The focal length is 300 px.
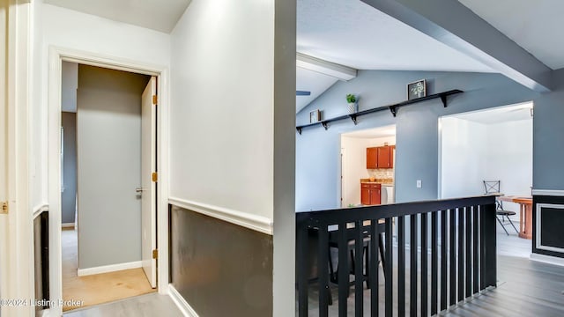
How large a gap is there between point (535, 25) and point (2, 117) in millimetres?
3972

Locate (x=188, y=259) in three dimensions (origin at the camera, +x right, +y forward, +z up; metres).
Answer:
(-0.76, 2.41, -0.82)

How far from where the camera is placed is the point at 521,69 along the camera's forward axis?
310cm

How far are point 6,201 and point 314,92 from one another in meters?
5.80

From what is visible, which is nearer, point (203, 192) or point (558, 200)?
point (203, 192)

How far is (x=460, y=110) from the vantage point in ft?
13.8

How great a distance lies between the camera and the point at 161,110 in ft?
9.36

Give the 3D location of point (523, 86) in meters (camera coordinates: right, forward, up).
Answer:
(3.10, 3.81, 0.92)

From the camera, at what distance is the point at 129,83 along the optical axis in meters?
3.66

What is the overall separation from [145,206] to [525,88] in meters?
4.86

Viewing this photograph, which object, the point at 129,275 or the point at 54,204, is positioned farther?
the point at 129,275

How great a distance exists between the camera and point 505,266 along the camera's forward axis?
12.1 ft

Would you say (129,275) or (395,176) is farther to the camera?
(395,176)

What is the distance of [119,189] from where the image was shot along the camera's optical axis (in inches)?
141

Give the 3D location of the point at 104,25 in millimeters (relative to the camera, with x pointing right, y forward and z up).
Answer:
(-1556, 2607, 1170)

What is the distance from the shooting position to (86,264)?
3393mm

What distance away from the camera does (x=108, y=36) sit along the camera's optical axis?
8.61ft

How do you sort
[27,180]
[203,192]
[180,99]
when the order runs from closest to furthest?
[27,180]
[203,192]
[180,99]

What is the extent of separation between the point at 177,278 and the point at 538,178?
4.51m

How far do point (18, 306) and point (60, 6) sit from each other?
225 cm

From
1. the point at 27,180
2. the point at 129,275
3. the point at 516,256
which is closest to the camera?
the point at 27,180

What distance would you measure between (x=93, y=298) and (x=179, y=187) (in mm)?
1325

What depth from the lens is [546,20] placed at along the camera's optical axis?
8.49ft
